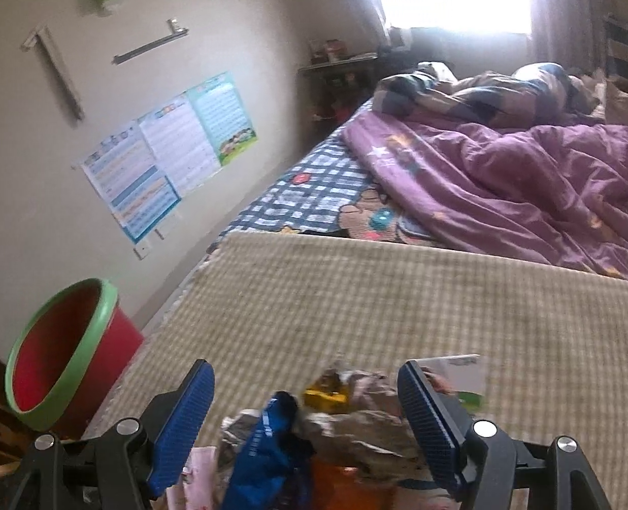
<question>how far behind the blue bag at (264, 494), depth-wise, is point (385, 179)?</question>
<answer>about 0.910 meters</answer>
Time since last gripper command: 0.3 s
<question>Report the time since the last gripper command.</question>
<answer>0.3 s</answer>
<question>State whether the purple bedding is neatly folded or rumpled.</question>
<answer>Rumpled</answer>
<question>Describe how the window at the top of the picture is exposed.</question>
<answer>Overexposed, washed out to white</answer>
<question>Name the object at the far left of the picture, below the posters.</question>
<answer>It is a red bin with a green rim.</answer>
